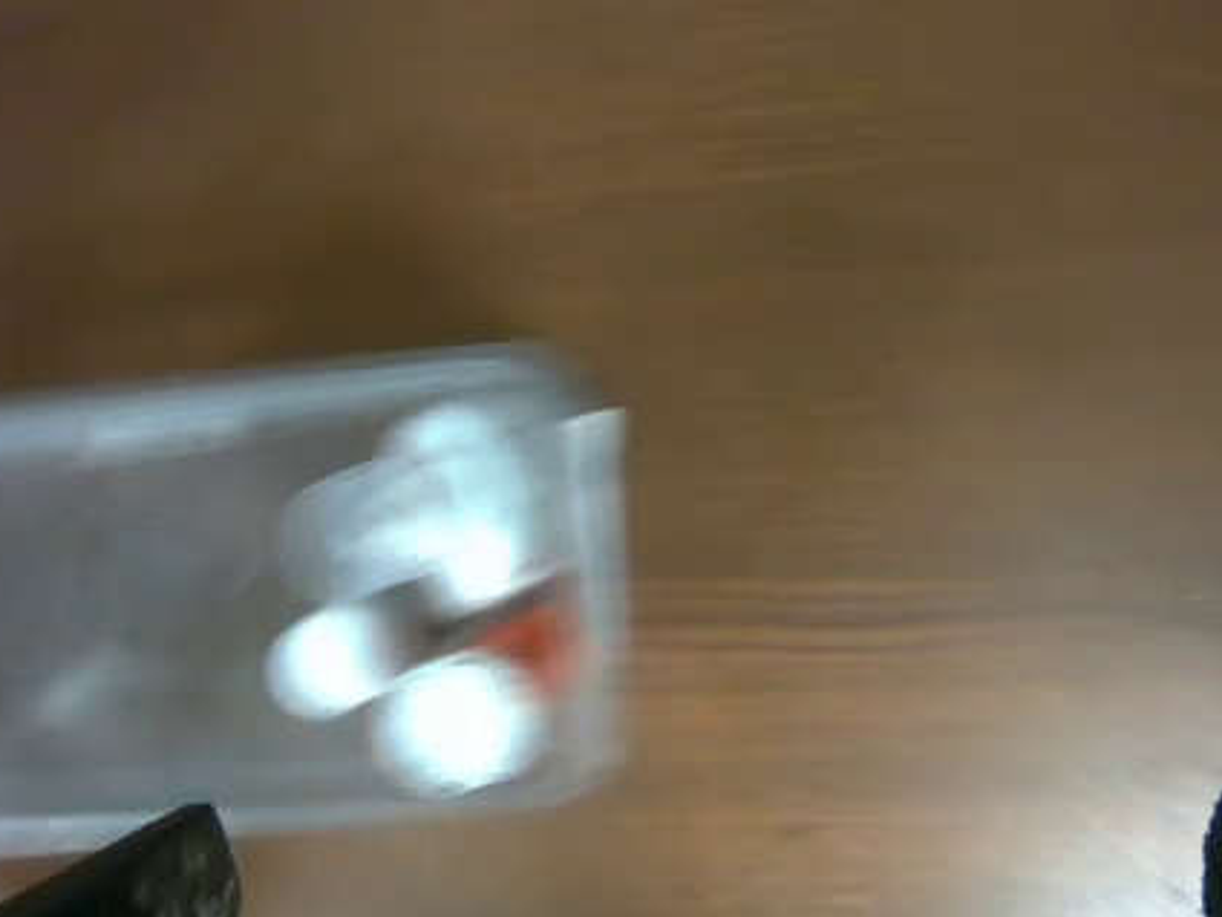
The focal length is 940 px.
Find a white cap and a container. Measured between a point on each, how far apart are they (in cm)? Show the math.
White cap: at (332, 661), depth ≈ 26.1 cm
Container: at (44, 589), depth ≈ 38.9 cm
Difference across the image ≈ 17.0 cm
Depth difference = 38.9 - 26.1 = 12.8 cm
Total distance = sqrt(difference across the image^2 + depth difference^2) = sqrt(17.0^2 + 12.8^2) = 21.3 cm
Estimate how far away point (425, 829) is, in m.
0.387
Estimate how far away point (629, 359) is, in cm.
35.4
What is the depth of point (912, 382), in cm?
34.6
